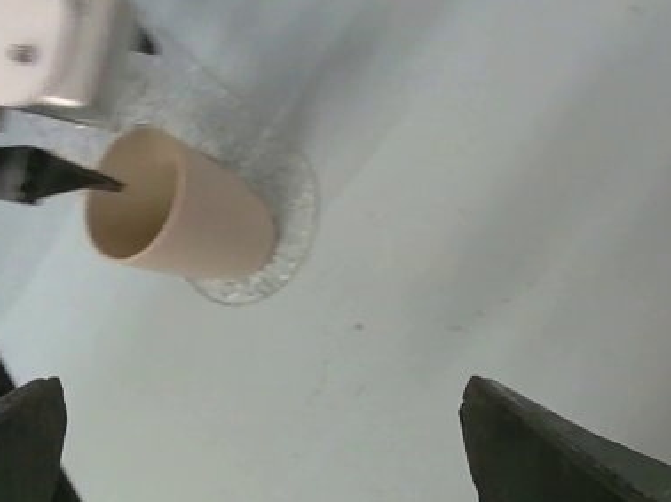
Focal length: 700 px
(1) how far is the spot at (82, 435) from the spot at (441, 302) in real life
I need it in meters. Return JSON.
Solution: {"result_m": 0.300}
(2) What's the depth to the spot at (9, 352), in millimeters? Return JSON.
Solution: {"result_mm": 578}
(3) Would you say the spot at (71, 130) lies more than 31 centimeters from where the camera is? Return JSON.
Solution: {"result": true}
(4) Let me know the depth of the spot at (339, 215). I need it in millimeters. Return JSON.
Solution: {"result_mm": 437}
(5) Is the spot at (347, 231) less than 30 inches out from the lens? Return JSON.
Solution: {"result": true}
